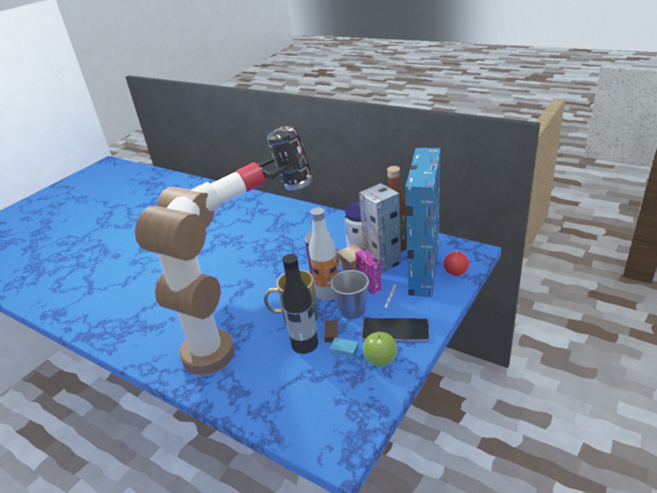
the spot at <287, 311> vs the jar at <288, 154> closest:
the spot at <287, 311>
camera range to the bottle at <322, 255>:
4 feet
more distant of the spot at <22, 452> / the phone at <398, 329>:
the spot at <22, 452>
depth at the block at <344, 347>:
4 feet
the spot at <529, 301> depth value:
7 feet
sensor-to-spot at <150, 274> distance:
5 feet
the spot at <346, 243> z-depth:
5 feet
